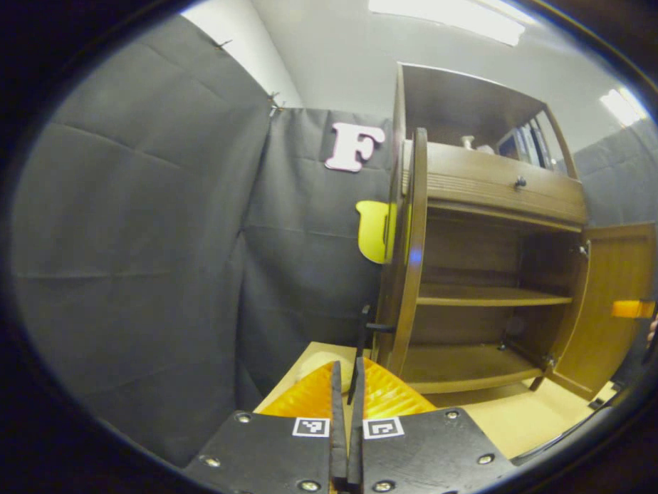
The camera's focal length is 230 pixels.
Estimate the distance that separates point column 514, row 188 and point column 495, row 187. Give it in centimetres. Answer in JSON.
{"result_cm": 6.4}
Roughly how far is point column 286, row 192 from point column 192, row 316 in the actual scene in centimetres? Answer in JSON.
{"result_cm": 70.8}
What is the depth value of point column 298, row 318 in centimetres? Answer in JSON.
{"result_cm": 96.3}
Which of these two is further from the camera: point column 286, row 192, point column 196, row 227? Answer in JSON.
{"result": "point column 286, row 192"}
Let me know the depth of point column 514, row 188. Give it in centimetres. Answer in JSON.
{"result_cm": 39.9}
